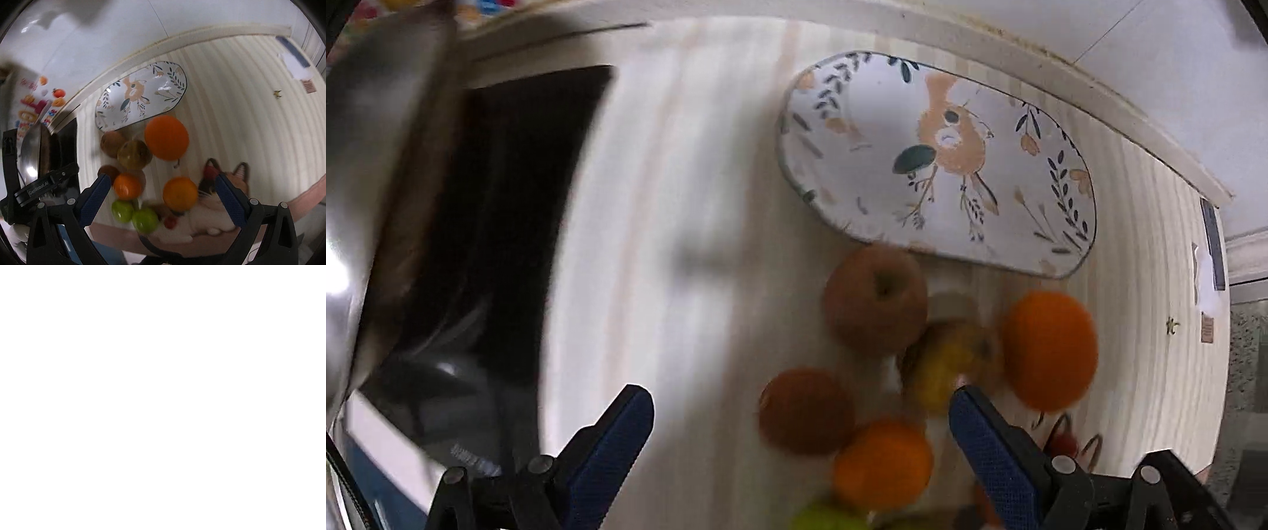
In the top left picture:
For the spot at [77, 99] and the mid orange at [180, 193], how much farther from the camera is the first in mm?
~222 mm

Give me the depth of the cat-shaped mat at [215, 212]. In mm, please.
~201 mm

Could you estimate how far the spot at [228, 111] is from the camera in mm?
~232 mm

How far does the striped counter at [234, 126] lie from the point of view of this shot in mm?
~223 mm

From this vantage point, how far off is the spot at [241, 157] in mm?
~207 mm

